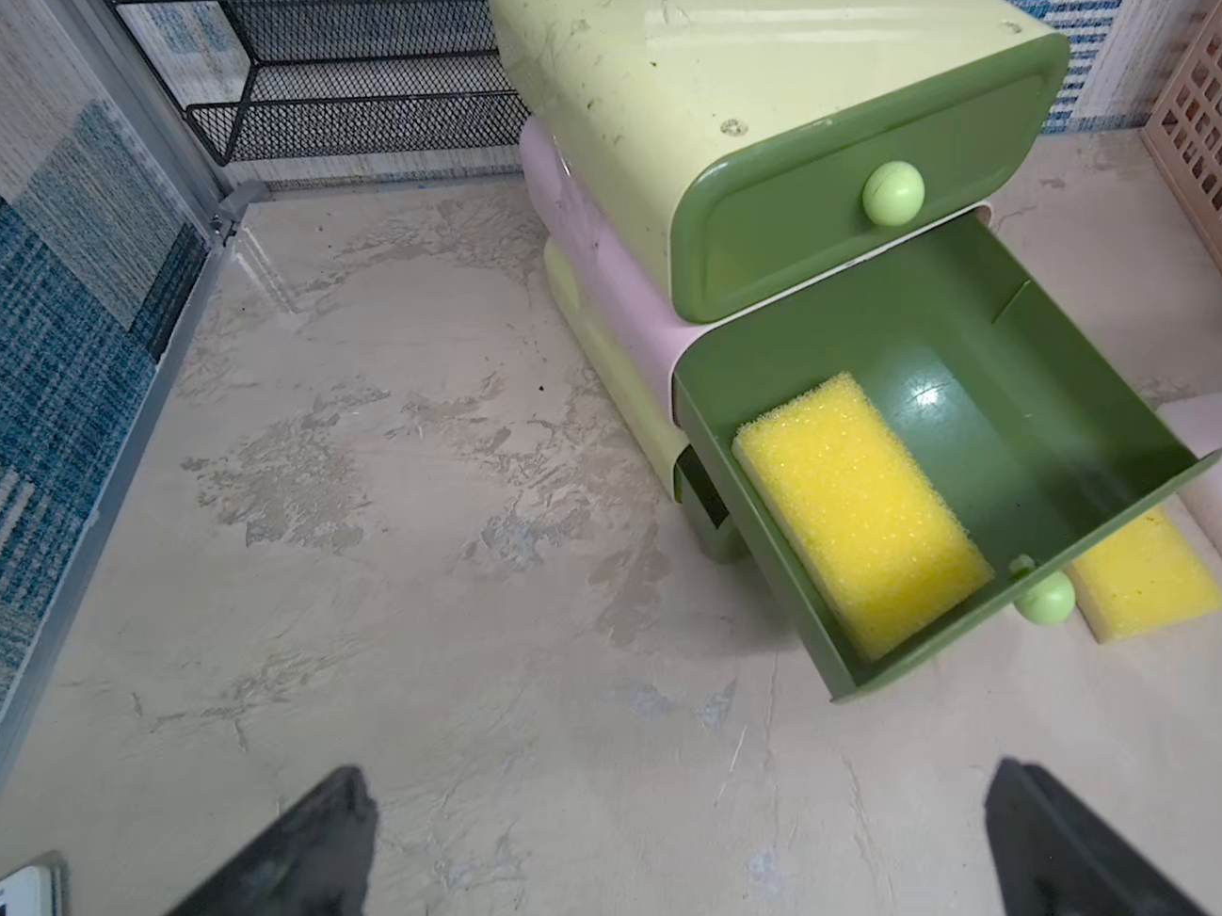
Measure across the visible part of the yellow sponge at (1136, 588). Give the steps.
Real span ≈ 7.1 cm
Opposite edges: (1087, 618), (1195, 553)
Apparent span = √((1195 - 1087)² + (618 - 553)²) = 126 px
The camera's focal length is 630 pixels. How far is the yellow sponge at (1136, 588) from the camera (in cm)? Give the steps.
Distance from the camera = focal length × real span / apparent span = 630 × 7.1 / 126 = 35.5 cm
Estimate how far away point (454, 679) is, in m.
0.34
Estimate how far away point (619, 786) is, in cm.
31.4
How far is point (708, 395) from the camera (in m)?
0.32
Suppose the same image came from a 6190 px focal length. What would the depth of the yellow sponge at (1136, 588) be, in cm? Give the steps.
Distance from the camera = focal length × real span / apparent span = 6190 × 7.1 / 126 = 348.8 cm
